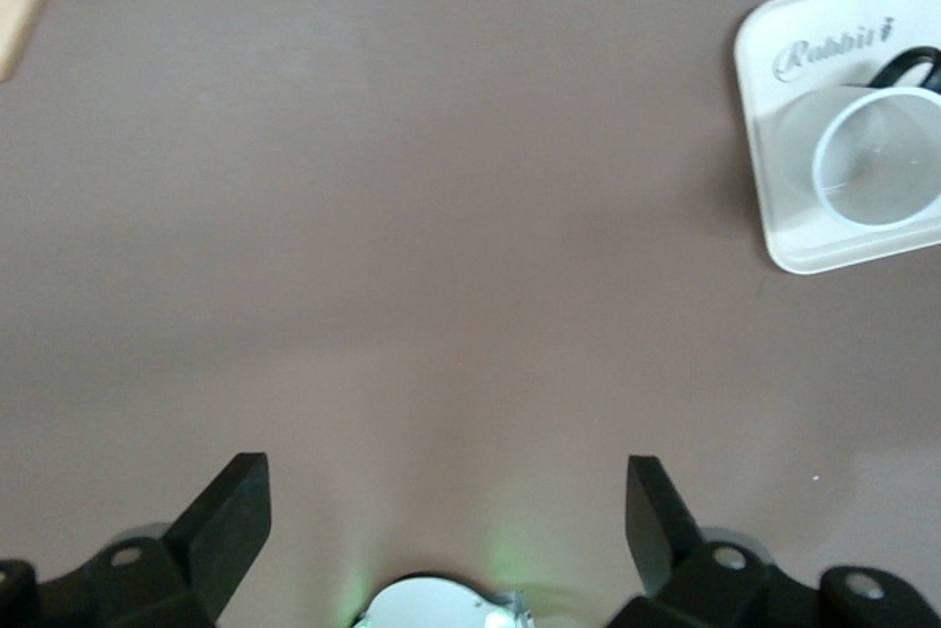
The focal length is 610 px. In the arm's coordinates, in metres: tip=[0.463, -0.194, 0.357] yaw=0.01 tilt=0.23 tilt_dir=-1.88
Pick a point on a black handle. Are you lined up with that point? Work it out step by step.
Black handle: at (938, 79)
Where the gripper would land: (503, 202)
Error right in the picture ≈ 0.286 m
Error up in the picture ≈ 0.098 m
Picture right, in the arm's axes = (cos(yaw), sin(yaw)) = (cos(0.01), sin(0.01)) = (1.000, 0.010)
Picture up, in the arm's axes = (-sin(yaw), cos(yaw)) = (-0.010, 1.000)
Move = error right × picture right + error up × picture up = 0.286 × (1.000, 0.010) + 0.098 × (-0.010, 1.000) = (0.285, 0.101) m
Target = tip + move = (0.463, -0.194) + (0.285, 0.101) = (0.748, -0.093) m
Distance to move = √(0.285² + 0.101²) = 0.302 m
Lined up (within 0.02 m)? 0.302 ≥ 0.02, so no
